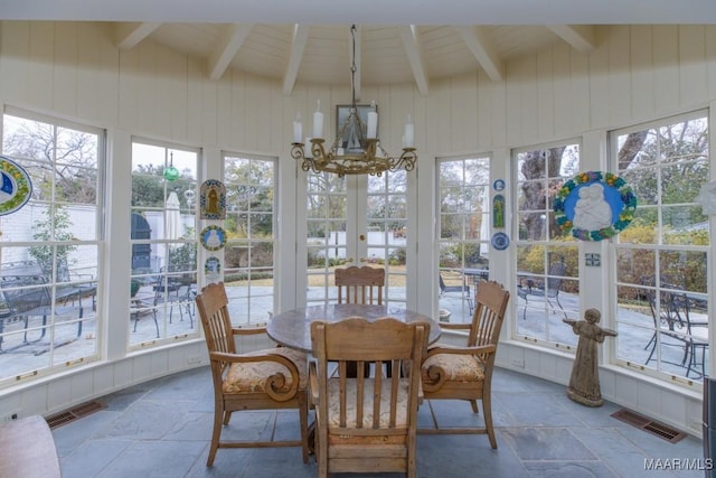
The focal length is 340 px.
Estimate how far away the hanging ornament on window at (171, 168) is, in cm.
323.2
